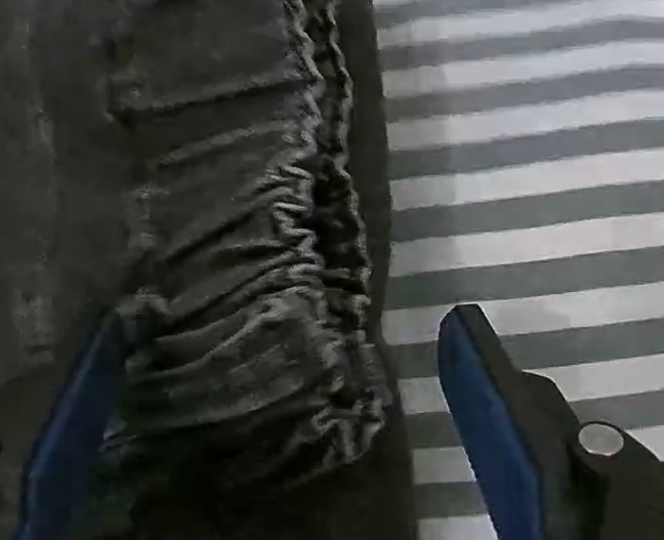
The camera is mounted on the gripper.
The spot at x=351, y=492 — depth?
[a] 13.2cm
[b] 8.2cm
[a]
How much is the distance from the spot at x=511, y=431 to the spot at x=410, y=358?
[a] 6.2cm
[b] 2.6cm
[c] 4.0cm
[a]
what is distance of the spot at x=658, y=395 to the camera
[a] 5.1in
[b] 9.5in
[a]
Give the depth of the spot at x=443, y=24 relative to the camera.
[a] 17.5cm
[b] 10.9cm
[a]
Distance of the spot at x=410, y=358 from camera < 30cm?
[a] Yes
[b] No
[a]
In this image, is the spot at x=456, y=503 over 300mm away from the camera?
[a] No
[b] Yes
[a]
